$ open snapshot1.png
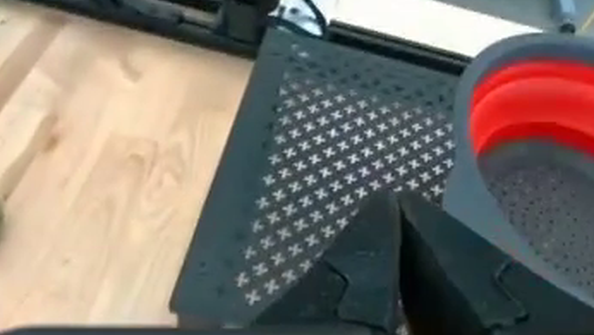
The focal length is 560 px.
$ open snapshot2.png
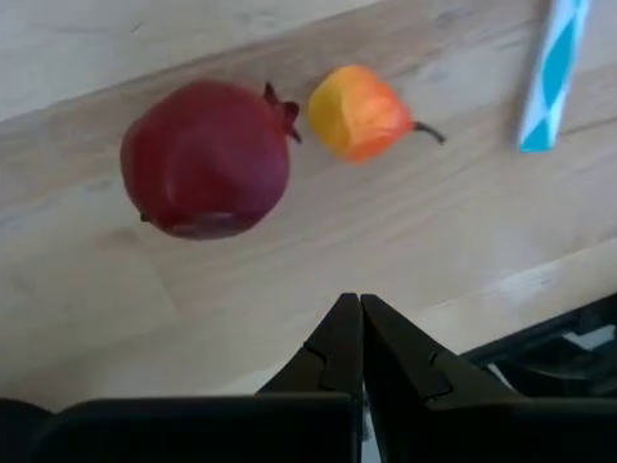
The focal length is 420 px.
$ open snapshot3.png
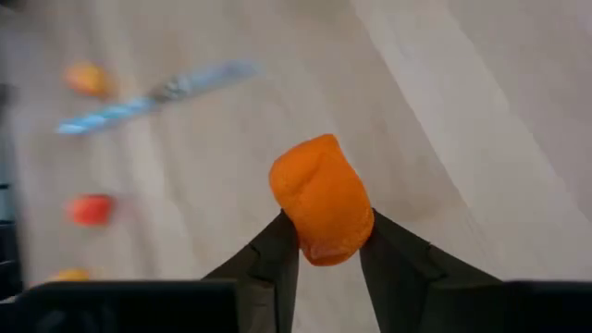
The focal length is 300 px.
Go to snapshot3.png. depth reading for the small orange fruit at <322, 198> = 9 cm
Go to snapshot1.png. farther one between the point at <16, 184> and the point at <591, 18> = The point at <591, 18>
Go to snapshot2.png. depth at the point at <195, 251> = 16 cm
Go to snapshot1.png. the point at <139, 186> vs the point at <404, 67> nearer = The point at <404, 67>
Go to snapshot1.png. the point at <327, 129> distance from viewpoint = 36 cm
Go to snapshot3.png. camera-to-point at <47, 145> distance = 33 cm
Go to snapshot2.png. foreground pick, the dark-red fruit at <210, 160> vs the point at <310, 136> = The dark-red fruit at <210, 160>
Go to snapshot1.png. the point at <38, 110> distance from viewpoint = 50 cm
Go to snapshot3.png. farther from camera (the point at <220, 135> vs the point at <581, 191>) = The point at <220, 135>
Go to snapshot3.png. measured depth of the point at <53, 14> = 36 cm
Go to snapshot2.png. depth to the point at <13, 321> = 16 cm
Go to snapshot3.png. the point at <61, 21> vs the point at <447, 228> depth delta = 18 cm
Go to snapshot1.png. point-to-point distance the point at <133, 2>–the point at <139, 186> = 20 cm
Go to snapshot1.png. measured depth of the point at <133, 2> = 56 cm
